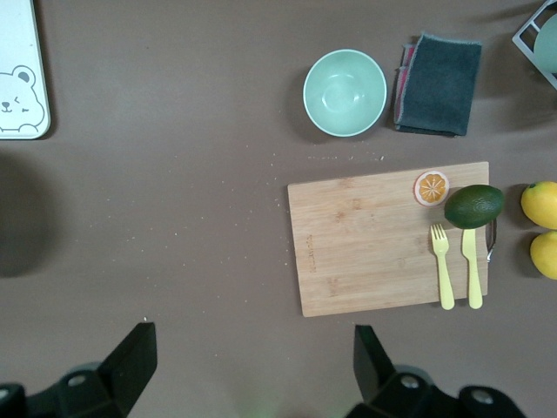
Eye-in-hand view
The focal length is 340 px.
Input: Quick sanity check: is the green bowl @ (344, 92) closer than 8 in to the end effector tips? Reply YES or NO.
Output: NO
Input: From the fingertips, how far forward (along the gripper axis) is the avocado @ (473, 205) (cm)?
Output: Looks like 33.4 cm.
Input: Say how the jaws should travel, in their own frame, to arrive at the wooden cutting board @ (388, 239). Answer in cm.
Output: Shift 19.6 cm to the right, 3.6 cm down and 39.7 cm forward.
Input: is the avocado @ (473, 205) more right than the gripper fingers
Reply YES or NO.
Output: YES
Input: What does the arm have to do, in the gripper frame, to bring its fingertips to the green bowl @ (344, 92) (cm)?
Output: The hand-frame displacement from the fingertips to the green bowl @ (344, 92) is 11.2 cm to the right, 19.8 cm up and 37.7 cm forward.
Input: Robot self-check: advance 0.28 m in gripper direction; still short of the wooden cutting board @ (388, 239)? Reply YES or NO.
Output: YES
